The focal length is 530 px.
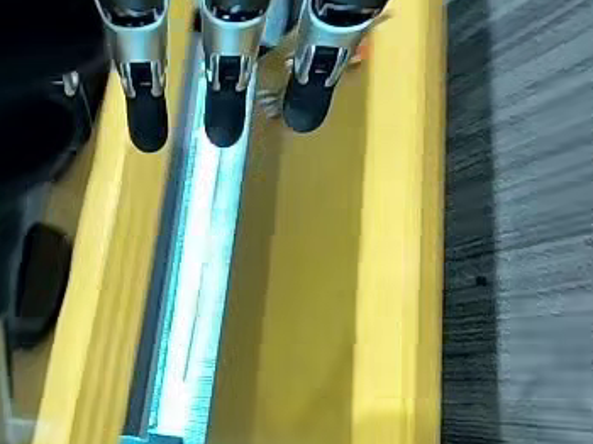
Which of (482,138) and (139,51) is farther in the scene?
(482,138)

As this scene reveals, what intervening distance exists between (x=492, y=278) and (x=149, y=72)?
571mm

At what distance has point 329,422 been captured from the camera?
55.8 cm

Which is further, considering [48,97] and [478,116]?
[478,116]

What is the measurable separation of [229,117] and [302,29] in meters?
0.042

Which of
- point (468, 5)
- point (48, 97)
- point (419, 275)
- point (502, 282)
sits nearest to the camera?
point (48, 97)

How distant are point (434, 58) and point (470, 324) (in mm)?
301

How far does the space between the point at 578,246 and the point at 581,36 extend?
0.236 meters

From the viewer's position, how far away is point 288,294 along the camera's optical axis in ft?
2.152

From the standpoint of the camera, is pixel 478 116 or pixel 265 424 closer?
pixel 265 424

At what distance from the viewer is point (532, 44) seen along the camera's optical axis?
70.2 cm

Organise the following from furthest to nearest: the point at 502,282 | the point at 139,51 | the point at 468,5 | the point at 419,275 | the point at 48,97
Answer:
1. the point at 468,5
2. the point at 502,282
3. the point at 419,275
4. the point at 139,51
5. the point at 48,97

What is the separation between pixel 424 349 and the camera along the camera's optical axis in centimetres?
52.9

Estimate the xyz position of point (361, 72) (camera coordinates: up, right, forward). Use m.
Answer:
(0.182, 0.075, 0.687)

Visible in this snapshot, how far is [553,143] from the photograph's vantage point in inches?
25.51

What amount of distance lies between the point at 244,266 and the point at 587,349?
0.387 metres

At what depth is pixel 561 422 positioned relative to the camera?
1.834ft

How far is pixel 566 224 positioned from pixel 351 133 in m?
0.238

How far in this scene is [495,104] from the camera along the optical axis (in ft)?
2.342

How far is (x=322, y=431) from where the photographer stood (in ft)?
1.838

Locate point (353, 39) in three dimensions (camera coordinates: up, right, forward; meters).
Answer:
(0.044, 0.013, 0.135)

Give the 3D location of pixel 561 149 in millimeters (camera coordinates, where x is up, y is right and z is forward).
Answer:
(75, 272, 639)

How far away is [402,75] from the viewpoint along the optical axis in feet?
2.089
